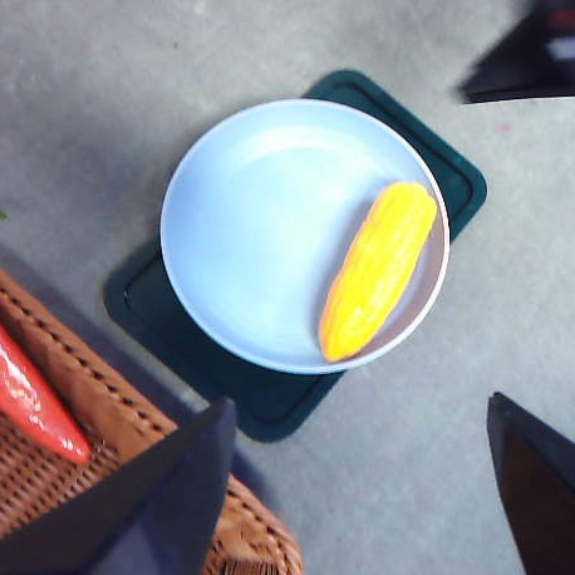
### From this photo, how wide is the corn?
4.6 centimeters

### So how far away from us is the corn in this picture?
39.4 centimeters

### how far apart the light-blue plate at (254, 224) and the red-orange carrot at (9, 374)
18.3 centimeters

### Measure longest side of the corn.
14.2 centimeters

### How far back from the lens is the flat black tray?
46.5 centimeters

